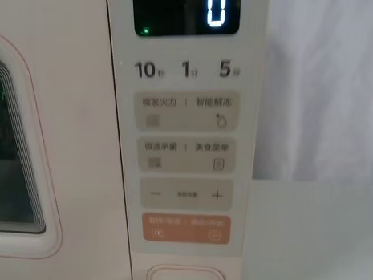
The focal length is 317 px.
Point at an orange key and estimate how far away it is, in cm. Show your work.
Pixel: (186, 228)
Edges: (142, 226), (230, 230)
Apparent size = sqrt((230 - 142)^2 + (230 - 226)^2) = 88 px
True size ≈ 5.8 cm
Depth = focal length * true size / apparent size = 317 * 5.8 / 88 = 20.9 cm
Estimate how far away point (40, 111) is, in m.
0.189
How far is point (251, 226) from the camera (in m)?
0.364
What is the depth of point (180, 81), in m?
0.170
